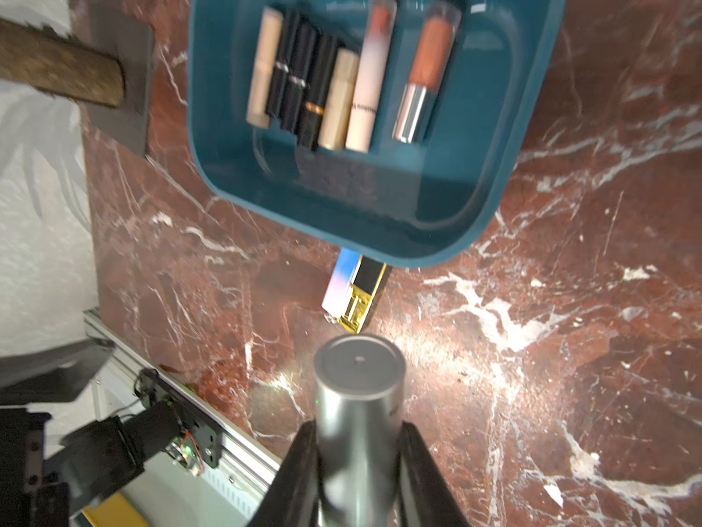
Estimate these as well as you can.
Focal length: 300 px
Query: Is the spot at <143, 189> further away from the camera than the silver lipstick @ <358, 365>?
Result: yes
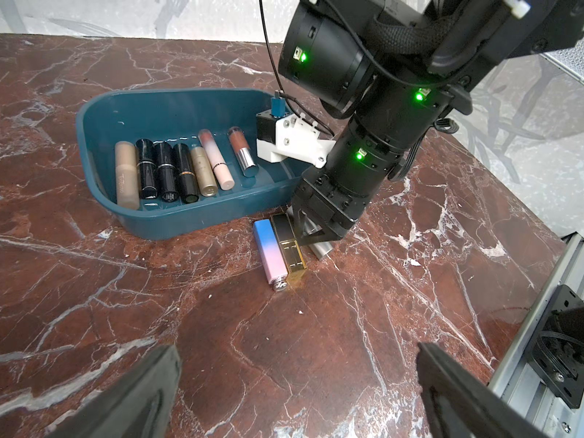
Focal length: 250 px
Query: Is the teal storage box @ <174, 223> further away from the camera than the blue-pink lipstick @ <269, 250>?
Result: no
